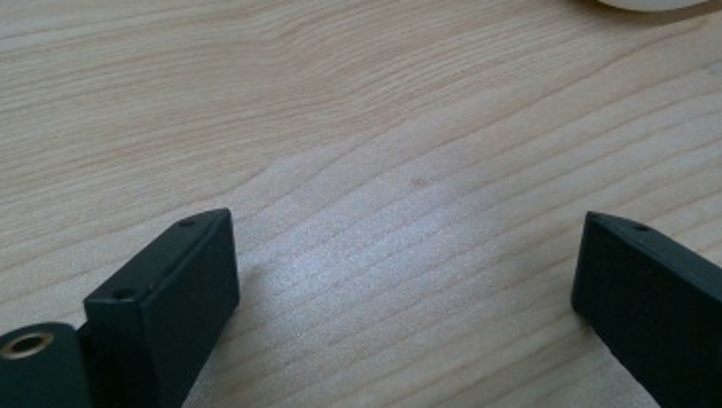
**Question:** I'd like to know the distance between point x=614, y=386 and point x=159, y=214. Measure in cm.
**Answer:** 11.7 cm

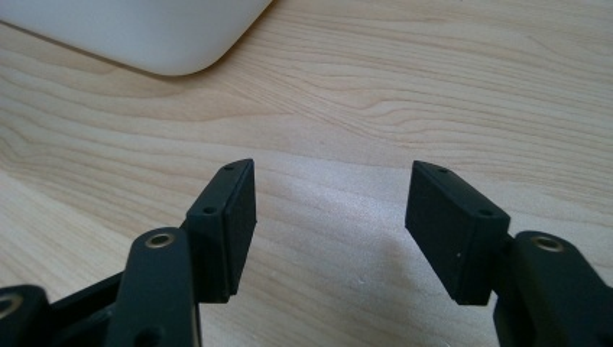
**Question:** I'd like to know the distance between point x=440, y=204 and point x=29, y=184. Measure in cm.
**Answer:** 18.2 cm

